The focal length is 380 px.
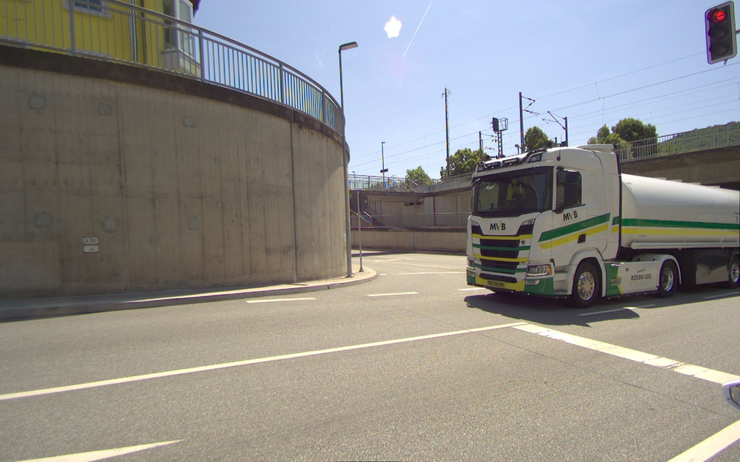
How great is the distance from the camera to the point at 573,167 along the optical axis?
8245 millimetres

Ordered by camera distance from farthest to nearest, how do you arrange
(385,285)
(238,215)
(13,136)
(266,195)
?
(385,285), (266,195), (238,215), (13,136)

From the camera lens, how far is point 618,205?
353 inches

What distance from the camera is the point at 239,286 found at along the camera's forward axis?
31.3 feet

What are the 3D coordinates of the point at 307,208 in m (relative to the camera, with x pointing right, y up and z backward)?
(-2.02, 0.76, -11.77)

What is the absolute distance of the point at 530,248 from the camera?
8598 mm

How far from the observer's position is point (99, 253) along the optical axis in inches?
298

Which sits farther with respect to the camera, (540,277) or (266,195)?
(266,195)

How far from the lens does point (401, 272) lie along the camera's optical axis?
701 inches

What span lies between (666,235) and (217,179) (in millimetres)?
11965

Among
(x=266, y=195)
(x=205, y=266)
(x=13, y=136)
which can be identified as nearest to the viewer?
(x=13, y=136)

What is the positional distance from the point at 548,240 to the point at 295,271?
683 centimetres

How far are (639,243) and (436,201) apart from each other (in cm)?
2867

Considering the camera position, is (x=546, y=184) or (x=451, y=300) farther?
(x=546, y=184)

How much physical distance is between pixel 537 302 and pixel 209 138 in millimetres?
8646

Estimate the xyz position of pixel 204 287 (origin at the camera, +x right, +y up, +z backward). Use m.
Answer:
(-3.93, -1.22, -8.87)

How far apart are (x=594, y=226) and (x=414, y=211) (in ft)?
103

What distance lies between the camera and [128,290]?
786 centimetres

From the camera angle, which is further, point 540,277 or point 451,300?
point 451,300

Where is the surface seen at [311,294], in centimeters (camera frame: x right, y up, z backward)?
(-158, -151, -974)

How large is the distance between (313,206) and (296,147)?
5.99ft

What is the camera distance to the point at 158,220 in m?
8.24

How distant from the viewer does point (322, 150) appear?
508 inches
